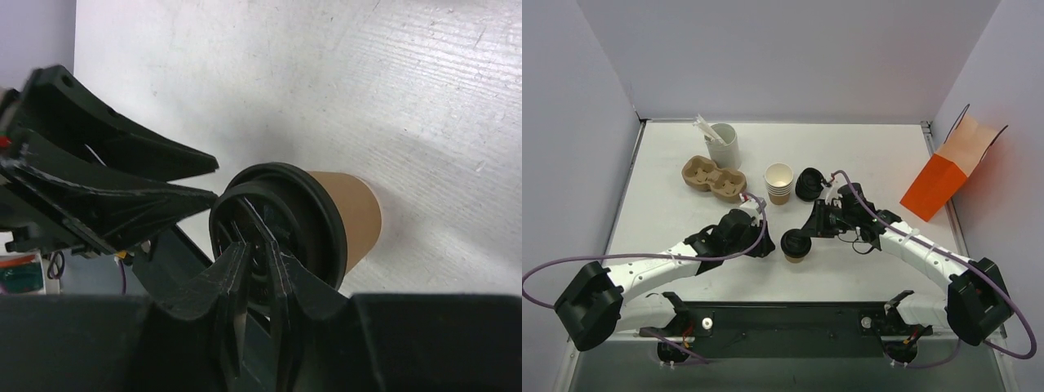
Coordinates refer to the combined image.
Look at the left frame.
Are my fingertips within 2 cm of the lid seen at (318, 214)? No
